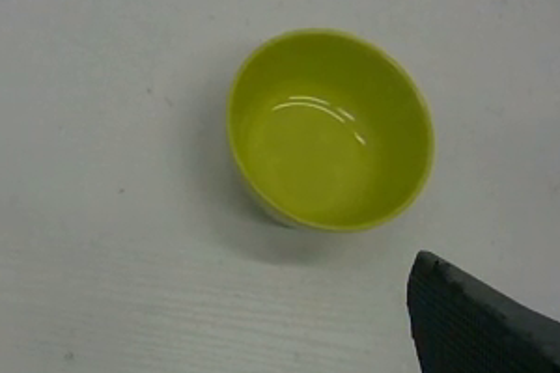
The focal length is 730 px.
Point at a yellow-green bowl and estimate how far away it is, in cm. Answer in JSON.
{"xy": [329, 120], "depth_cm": 42.2}
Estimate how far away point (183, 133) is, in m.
0.413
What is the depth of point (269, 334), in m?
0.385
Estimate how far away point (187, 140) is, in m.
0.412
